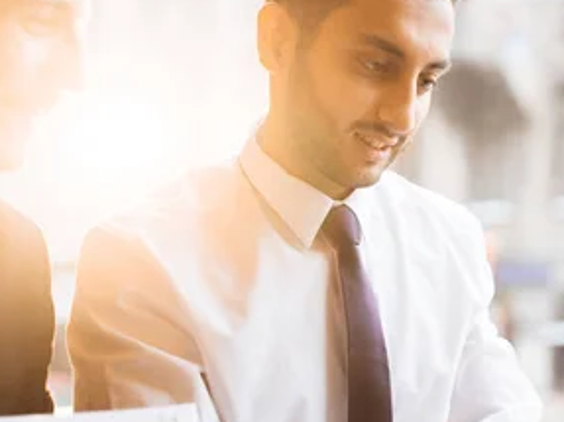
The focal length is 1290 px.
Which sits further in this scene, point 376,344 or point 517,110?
point 517,110

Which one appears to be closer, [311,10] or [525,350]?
[311,10]

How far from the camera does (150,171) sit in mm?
4673

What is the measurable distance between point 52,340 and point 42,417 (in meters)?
0.42

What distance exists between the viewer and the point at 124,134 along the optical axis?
15.3ft

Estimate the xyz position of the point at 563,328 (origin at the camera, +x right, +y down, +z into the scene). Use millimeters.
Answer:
(1853, 780, 8414)

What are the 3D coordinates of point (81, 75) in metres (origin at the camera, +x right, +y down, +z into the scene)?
(-0.21, -0.14, 1.41)

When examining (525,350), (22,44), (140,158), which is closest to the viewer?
(22,44)

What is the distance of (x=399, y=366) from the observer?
1.61 metres

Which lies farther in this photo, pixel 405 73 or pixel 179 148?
pixel 179 148

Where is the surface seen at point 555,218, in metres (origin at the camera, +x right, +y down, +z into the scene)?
(1.87, 0.05, 8.73)

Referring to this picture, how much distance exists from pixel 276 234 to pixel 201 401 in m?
0.25

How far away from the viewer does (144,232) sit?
1530 millimetres

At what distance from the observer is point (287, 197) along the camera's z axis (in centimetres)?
159

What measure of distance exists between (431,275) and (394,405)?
0.63 ft

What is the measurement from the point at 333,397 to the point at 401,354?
4.7 inches

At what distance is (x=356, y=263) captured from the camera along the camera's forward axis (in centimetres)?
155

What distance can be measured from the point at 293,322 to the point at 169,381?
19 centimetres

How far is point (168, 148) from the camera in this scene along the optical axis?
845 cm

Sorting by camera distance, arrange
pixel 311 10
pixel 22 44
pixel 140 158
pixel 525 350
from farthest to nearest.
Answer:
pixel 525 350, pixel 140 158, pixel 311 10, pixel 22 44

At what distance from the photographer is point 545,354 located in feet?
27.6

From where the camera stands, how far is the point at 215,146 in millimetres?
8319

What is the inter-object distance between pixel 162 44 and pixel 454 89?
80.1 inches
